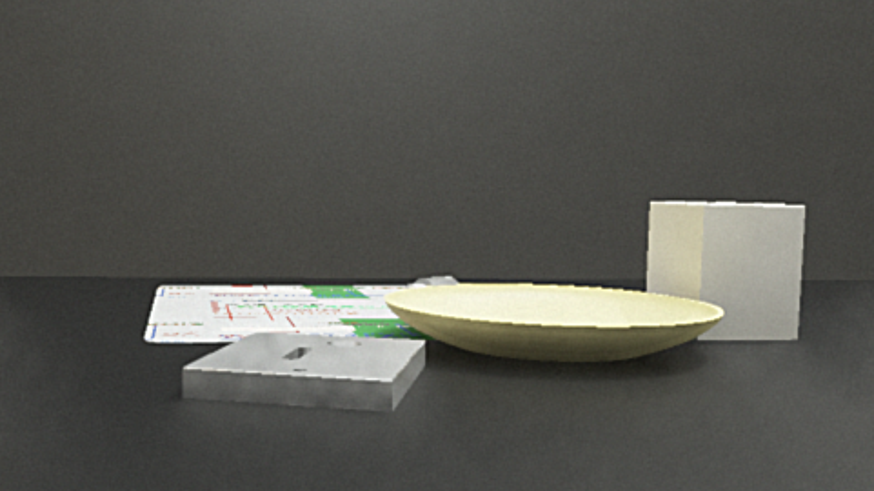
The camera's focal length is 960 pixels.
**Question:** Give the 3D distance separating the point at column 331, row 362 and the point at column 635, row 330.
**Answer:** 14.4 centimeters.

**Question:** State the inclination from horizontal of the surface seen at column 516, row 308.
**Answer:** 29°.

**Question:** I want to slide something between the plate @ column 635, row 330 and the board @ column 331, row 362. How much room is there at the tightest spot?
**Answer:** 1.4 centimeters.

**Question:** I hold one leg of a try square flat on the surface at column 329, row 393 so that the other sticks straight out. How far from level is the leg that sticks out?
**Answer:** 0°.

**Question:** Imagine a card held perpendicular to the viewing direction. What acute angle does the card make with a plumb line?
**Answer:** 3°.

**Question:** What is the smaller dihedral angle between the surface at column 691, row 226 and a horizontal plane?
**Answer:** 90°.

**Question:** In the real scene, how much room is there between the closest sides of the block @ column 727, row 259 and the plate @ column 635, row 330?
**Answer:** 0.5 centimeters.

